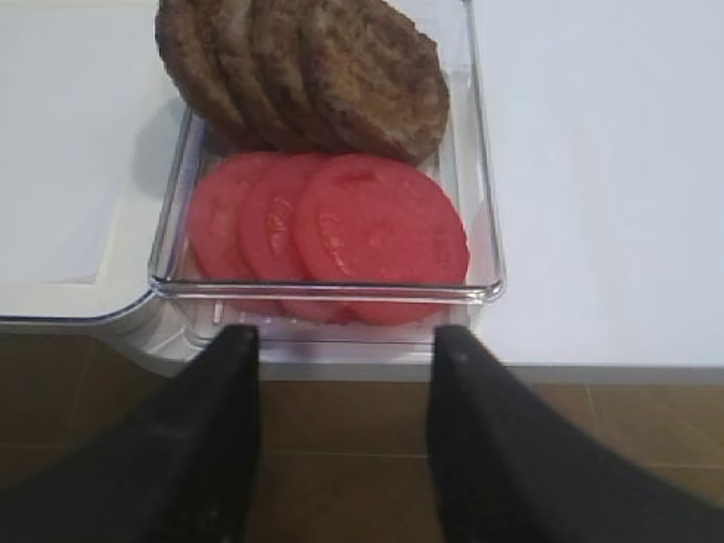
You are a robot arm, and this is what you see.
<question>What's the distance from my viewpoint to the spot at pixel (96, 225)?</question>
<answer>about 33.9 cm</answer>
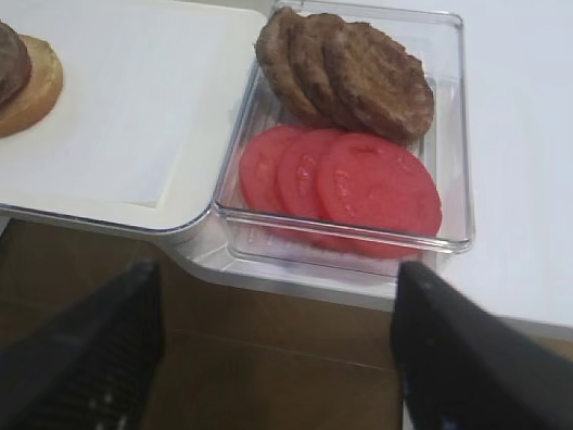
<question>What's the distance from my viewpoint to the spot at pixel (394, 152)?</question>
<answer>about 32.9 cm</answer>
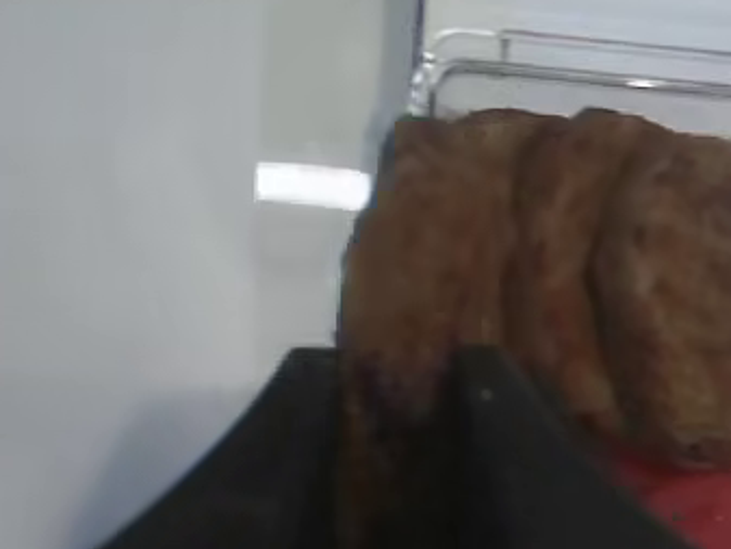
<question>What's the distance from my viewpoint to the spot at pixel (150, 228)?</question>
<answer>about 30.6 cm</answer>
